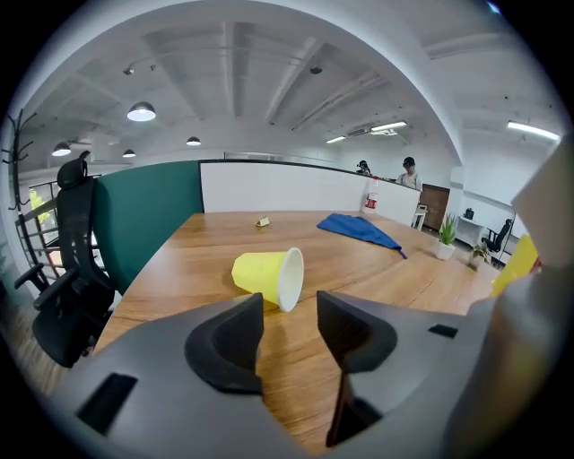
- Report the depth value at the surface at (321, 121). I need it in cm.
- Roughly 400.1 cm.
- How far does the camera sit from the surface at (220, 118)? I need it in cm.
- Somewhere near 376.2 cm.
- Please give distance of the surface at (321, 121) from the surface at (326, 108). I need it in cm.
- My estimate is 102.9 cm.
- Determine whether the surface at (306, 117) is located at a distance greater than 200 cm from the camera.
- Yes
